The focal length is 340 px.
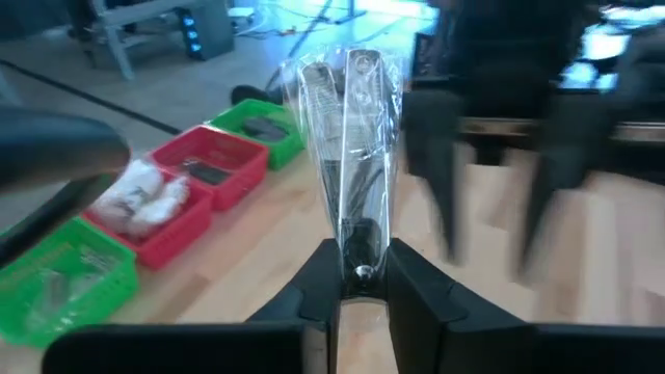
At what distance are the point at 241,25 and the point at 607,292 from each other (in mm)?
4710

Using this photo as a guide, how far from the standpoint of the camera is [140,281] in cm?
39.0

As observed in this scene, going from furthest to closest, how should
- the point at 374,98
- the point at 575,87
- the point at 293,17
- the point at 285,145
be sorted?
the point at 293,17 → the point at 285,145 → the point at 575,87 → the point at 374,98

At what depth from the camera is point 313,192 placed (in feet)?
1.668

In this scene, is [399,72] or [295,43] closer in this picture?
[399,72]

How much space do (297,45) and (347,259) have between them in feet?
13.757

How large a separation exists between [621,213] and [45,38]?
591.3cm

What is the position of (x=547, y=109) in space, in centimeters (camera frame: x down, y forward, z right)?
(-3.7, 15.2, 9.7)

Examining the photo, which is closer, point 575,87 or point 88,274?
point 575,87

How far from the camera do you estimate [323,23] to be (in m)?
4.139

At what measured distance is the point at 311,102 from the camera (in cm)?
10.7

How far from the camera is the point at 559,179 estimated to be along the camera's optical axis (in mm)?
136

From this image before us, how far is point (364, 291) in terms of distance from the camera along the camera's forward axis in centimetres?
9.6

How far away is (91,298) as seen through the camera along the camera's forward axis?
0.327m

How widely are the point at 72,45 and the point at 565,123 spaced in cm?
546.2

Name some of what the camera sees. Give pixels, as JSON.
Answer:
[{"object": "clear-wrapped silver sachet", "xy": [348, 136]}]

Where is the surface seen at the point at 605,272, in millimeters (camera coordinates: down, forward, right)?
(97, 390, 317)

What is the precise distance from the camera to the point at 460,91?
169 mm
